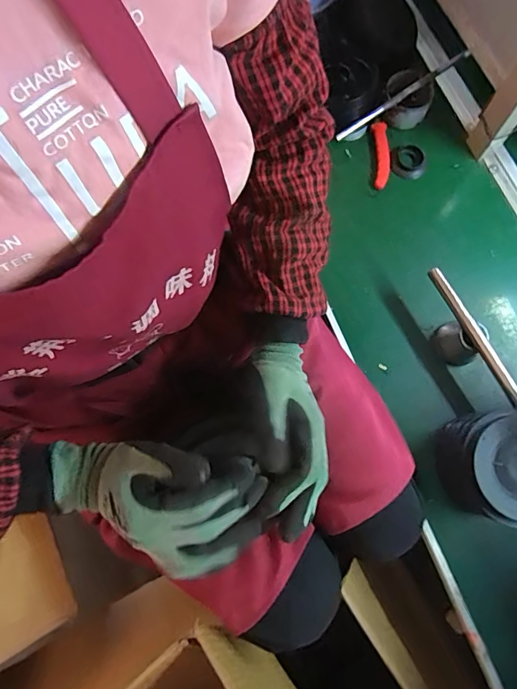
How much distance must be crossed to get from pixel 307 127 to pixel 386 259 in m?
0.31

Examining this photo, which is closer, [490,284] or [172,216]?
[172,216]

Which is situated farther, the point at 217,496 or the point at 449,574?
the point at 449,574

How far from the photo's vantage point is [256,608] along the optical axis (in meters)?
0.45

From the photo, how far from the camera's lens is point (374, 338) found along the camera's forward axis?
0.61m

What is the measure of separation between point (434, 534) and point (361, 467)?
0.17 meters

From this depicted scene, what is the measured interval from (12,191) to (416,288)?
552 millimetres

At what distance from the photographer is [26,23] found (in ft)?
0.56

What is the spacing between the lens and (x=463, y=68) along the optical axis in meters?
0.66

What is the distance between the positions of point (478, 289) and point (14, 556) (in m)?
0.72

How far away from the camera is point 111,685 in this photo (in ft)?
2.12

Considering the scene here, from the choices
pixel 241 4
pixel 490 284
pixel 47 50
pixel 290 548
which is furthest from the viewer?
pixel 490 284

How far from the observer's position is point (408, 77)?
0.63 m

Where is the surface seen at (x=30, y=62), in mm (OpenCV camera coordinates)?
(-92, -114, 176)

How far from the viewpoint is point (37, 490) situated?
36.9cm

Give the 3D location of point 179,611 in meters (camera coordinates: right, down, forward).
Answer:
(-0.114, 0.393, 0.692)

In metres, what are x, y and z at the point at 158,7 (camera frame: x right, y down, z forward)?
(-0.046, -0.158, 0.198)

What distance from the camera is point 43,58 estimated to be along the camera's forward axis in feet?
0.58

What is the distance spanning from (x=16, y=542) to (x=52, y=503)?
30.2 centimetres

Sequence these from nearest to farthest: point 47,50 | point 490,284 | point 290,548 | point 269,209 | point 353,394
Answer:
1. point 47,50
2. point 269,209
3. point 290,548
4. point 353,394
5. point 490,284

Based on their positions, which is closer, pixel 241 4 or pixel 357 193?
pixel 241 4

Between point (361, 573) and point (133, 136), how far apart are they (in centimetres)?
62.1

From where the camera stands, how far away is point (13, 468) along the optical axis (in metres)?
0.35
